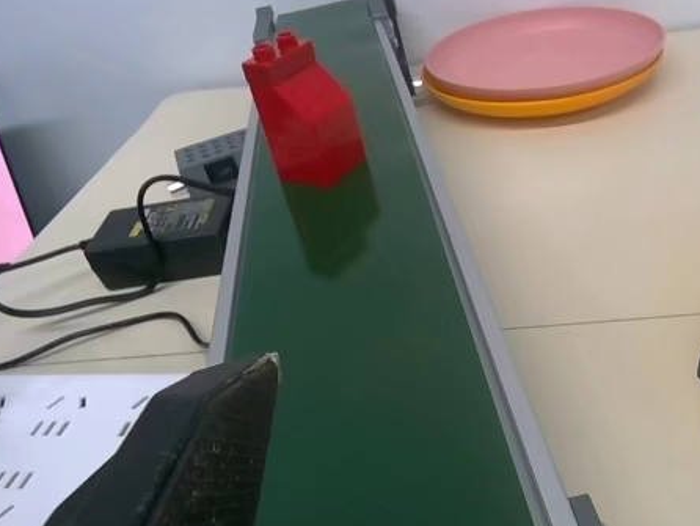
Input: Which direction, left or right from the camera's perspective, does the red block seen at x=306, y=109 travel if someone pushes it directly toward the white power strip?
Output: left
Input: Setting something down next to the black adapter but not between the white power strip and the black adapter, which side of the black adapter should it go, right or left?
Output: right
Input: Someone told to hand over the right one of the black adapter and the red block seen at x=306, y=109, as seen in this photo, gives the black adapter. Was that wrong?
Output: yes
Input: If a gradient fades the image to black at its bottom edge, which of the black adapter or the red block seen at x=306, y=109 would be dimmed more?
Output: the black adapter
